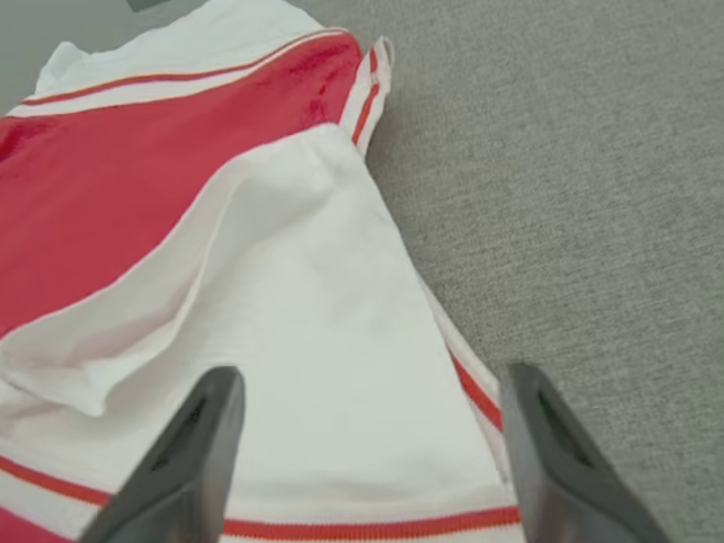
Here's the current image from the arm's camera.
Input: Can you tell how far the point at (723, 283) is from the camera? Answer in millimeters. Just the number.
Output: 163
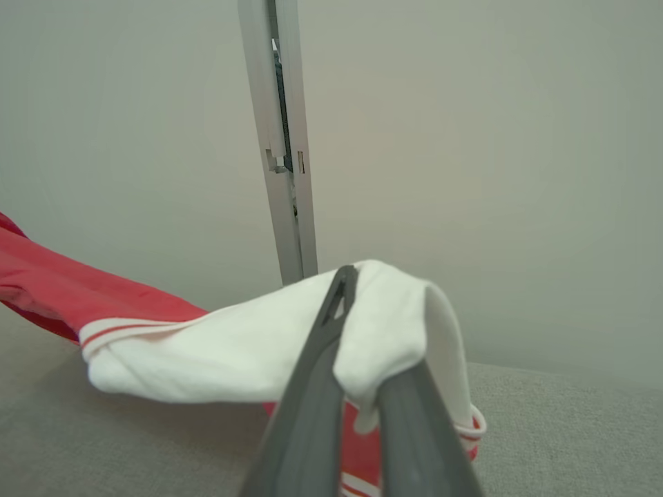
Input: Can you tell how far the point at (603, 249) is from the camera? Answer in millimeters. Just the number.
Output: 476
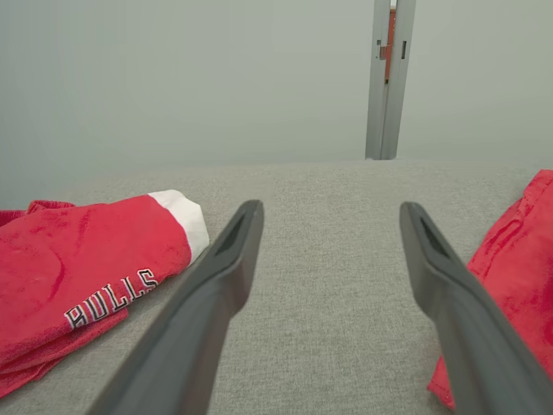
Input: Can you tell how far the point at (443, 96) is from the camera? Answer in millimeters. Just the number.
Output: 695
